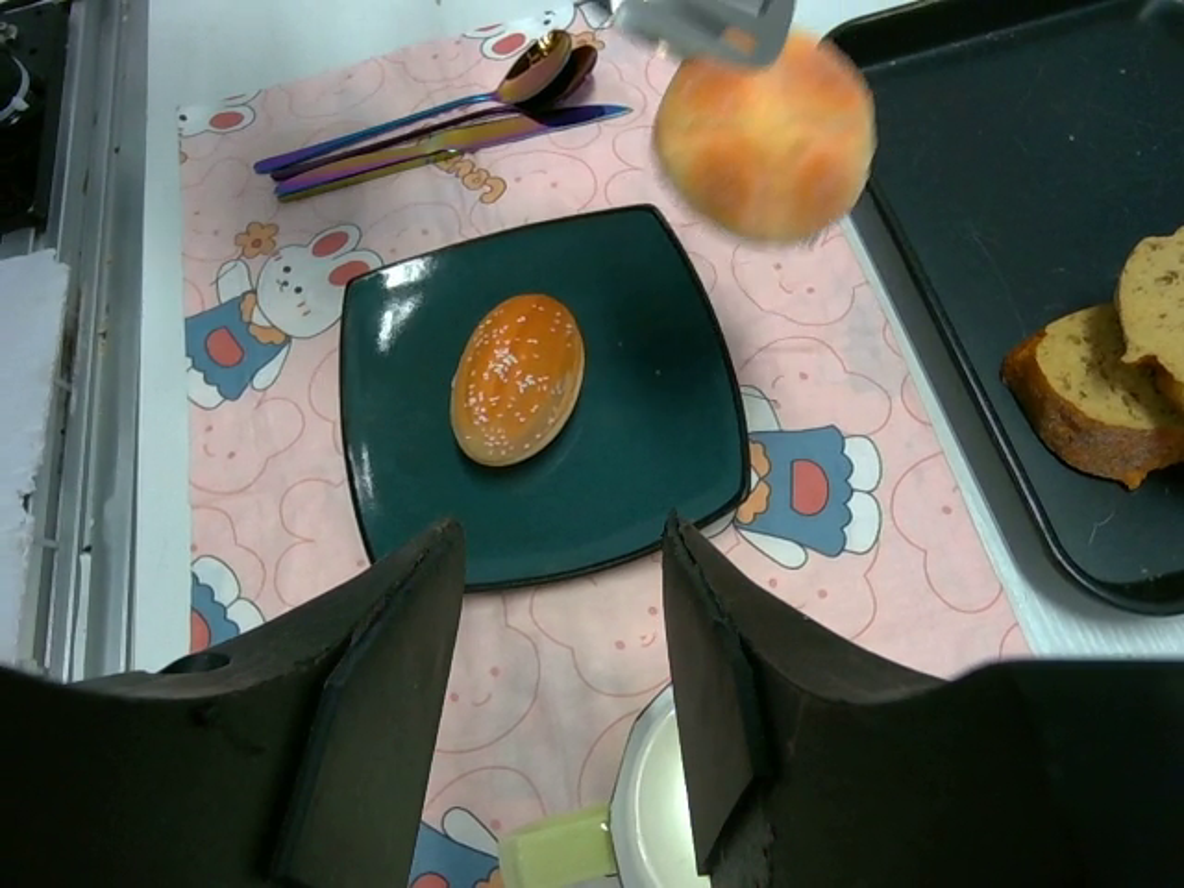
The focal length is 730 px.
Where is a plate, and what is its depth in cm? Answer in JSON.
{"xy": [652, 443], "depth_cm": 33.2}
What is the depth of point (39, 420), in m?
0.391
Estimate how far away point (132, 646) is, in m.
0.341
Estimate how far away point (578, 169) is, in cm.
41.2
